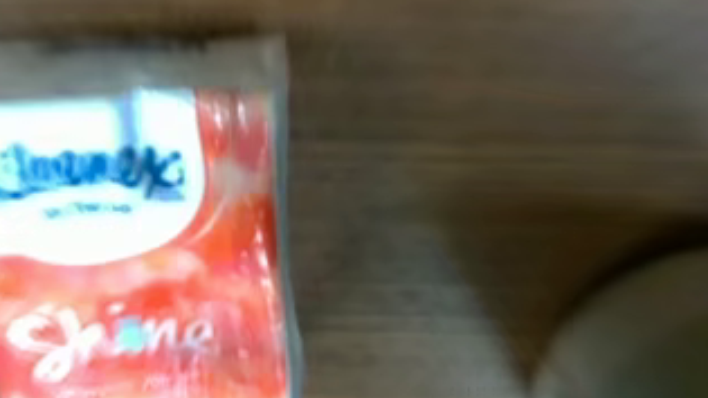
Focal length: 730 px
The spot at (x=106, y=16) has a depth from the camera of 0.114 metres.
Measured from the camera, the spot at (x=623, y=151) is 0.142 metres away.
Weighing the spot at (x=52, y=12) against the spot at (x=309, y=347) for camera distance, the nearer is the spot at (x=52, y=12).
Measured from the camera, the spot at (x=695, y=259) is 0.150 metres away.
